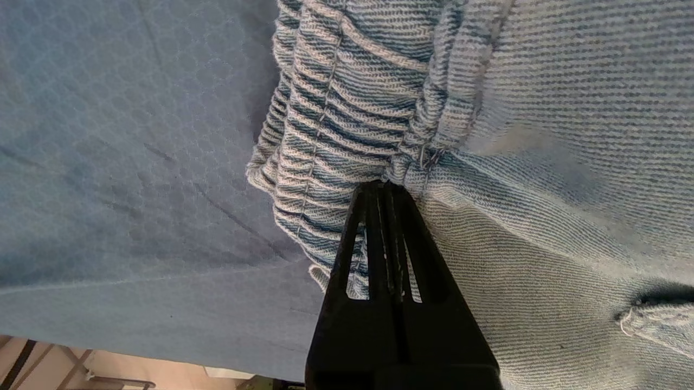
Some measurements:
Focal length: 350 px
Question: distance from camera to the surface at 152,152 (m)? Number only.
Answer: 0.149

Question: distance from camera to the surface at 209,189 (m)? Number only.
Answer: 0.159

Question: distance from camera to the surface at 163,189 (m)? Number only.
Answer: 0.160

Question: distance from camera to the surface at 232,178 (m)? Number only.
Answer: 0.154

Question: distance from camera to the surface at 69,126 (m)? Number only.
Answer: 0.142

Question: distance from camera to the surface at 257,120 (m)? Number only.
Answer: 0.139

Question: Give an estimate of the distance between the surface at 69,126 and the surface at 209,189. I need it in m. Number only.
Answer: 0.060

Question: Find the distance between the surface at 159,123 and the camera. I need it in m. Number only.
Answer: 0.140

